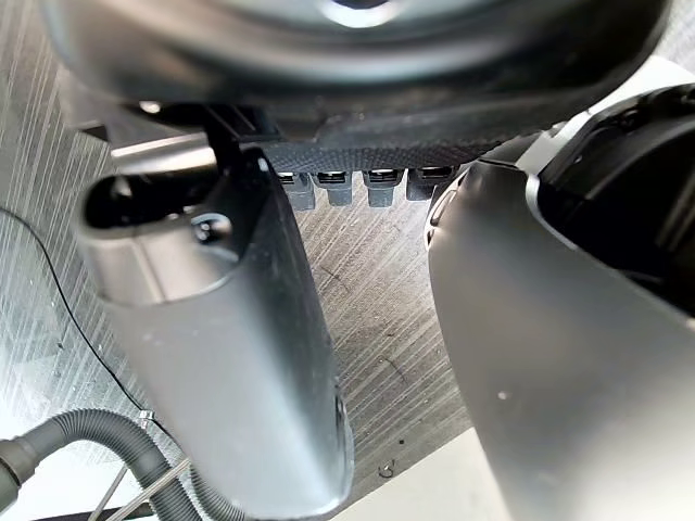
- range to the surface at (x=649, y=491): 6cm
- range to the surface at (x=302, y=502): 6cm
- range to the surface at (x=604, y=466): 7cm
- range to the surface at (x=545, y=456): 8cm
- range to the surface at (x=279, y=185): 7cm
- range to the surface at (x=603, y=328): 8cm
